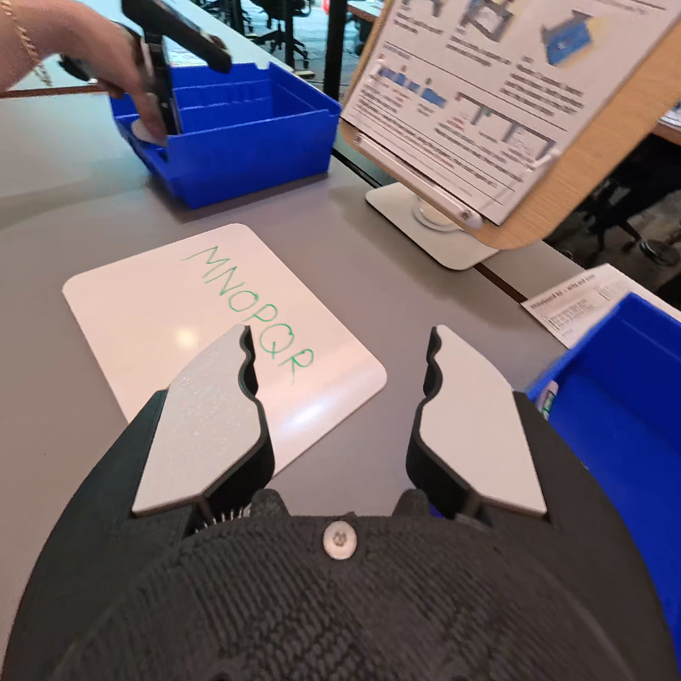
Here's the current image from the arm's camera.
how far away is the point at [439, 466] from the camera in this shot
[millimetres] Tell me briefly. 66 mm, roughly.
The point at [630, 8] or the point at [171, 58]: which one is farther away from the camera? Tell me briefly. the point at [171, 58]
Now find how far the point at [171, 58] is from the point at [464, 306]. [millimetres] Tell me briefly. Best guess: 964 mm.
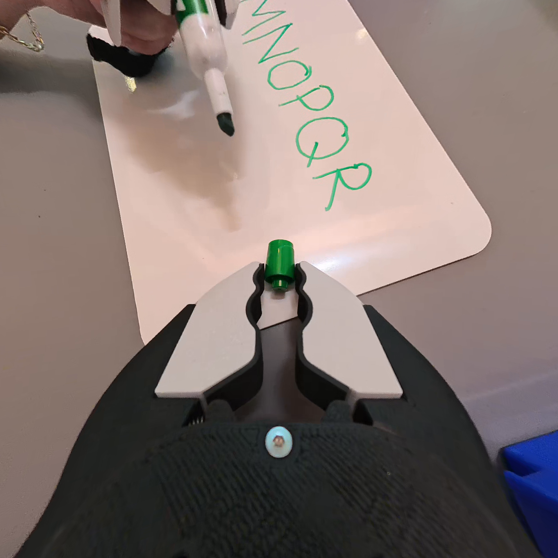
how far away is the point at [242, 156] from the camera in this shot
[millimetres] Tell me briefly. 173 mm, roughly.
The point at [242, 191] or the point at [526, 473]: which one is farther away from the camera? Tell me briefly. the point at [242, 191]
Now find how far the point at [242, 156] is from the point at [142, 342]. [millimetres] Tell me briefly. Best guess: 144 mm.
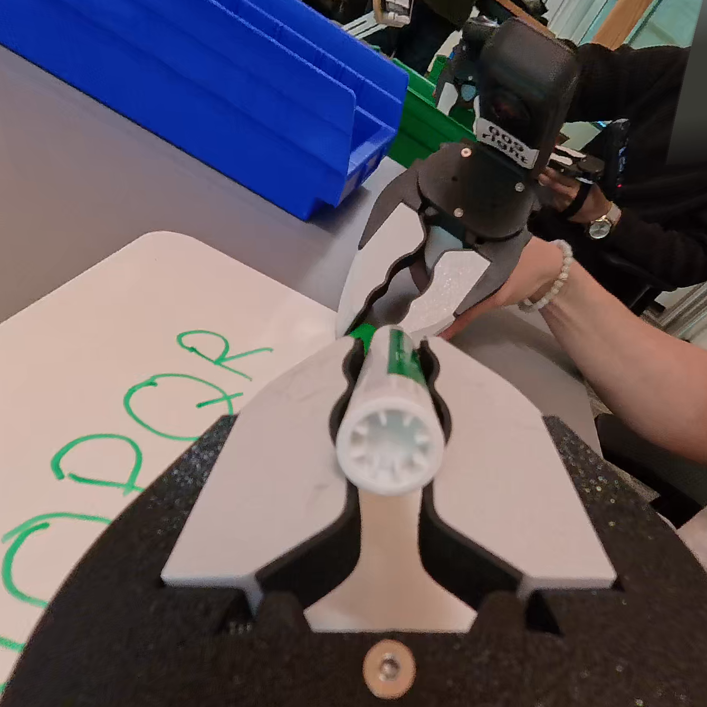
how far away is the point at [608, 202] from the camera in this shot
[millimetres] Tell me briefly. 789 mm, roughly.
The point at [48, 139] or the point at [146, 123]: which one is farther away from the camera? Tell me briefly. the point at [146, 123]
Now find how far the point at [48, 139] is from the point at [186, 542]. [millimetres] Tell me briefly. Best guess: 316 mm.
